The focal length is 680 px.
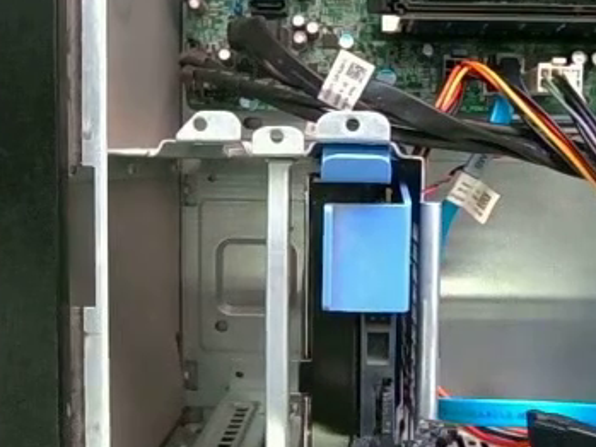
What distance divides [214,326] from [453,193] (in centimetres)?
13.3

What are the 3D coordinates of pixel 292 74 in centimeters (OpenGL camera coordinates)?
(-0.1, 5.3, -24.0)

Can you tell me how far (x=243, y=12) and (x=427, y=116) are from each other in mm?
111

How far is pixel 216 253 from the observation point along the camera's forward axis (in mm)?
324

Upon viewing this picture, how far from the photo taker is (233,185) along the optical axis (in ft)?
1.052

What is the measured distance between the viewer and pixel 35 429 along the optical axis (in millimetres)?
155

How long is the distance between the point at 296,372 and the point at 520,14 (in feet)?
0.620

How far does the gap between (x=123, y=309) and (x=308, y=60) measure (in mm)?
134

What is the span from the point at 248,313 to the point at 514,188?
13.9 cm

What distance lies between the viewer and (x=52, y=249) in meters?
0.151

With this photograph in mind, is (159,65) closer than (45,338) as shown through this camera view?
No

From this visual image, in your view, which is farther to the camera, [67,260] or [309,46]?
[309,46]

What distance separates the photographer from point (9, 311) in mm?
153

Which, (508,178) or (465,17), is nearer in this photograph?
(465,17)

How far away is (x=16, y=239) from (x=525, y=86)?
204 millimetres

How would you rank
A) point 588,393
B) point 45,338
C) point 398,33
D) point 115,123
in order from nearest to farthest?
point 45,338 → point 115,123 → point 398,33 → point 588,393

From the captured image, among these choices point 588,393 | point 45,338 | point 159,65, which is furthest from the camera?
point 588,393

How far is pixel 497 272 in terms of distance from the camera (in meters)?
0.317

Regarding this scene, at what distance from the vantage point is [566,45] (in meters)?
0.282

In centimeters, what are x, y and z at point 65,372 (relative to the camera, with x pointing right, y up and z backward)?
(-5.1, -3.3, -15.6)

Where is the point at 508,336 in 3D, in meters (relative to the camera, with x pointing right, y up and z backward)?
(0.101, -0.055, -0.319)

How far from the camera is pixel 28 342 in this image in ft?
0.503

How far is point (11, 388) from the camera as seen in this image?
155 mm
